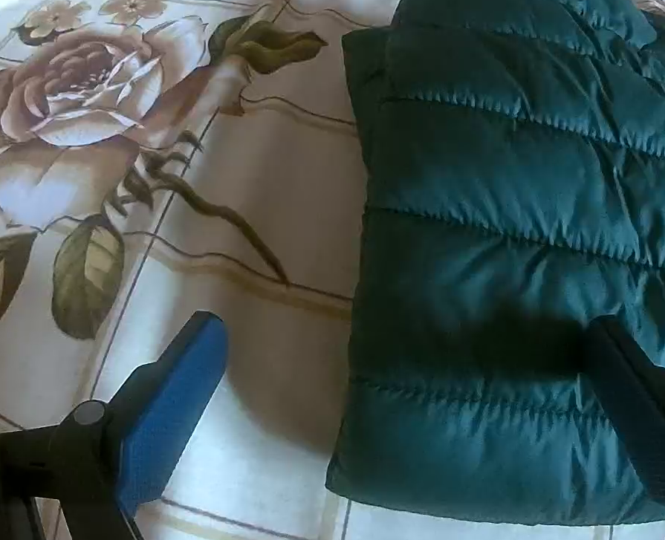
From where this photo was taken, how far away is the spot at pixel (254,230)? 19.7 centimeters
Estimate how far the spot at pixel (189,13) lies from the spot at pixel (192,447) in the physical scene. 27.1 centimeters
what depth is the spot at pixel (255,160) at 21.4 centimeters
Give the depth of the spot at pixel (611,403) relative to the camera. 8.9 centimeters
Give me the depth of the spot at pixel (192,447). 15.2 centimeters
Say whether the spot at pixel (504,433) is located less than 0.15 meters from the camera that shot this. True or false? true
